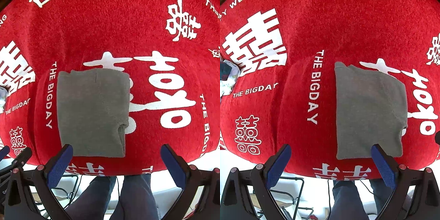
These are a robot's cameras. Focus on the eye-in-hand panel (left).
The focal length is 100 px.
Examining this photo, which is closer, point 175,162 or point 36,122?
point 175,162

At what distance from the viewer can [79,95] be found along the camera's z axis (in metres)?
0.304

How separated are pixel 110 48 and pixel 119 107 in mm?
244

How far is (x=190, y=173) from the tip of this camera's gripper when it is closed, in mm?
92

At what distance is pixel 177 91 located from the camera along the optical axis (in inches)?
12.16

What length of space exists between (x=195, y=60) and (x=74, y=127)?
0.585 metres

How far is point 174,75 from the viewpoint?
320 millimetres

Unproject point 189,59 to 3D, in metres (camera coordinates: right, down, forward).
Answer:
(0.357, -0.242, 0.334)

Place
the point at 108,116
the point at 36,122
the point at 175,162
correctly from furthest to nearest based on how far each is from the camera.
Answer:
the point at 36,122
the point at 108,116
the point at 175,162

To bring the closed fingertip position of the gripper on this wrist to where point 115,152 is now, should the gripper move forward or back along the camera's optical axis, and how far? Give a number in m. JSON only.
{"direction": "forward", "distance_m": 0.132}

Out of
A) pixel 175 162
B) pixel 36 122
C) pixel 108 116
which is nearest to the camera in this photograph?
pixel 175 162

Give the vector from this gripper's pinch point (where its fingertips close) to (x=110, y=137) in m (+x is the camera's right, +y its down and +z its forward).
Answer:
(-0.010, 0.029, 0.136)

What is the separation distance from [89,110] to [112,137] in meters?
0.097

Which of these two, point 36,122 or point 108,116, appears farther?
point 36,122

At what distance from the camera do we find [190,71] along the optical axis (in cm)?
32.3

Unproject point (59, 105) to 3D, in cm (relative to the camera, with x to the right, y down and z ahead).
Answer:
(-16.0, -1.6, 30.6)

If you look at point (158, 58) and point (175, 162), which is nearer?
point (175, 162)

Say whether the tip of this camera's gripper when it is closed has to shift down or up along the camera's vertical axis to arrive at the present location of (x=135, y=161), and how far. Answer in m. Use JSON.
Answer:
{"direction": "down", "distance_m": 0.126}

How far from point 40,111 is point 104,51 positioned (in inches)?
14.16

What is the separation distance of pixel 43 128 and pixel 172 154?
444 mm

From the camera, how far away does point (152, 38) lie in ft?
1.013

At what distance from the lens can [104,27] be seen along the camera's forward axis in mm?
269

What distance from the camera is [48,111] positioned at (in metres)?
0.370

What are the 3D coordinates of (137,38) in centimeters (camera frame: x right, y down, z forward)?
(9.5, -27.1, 31.3)

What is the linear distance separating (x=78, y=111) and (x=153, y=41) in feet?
1.243

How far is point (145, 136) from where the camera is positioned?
0.996ft

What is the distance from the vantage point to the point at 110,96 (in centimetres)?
28.5
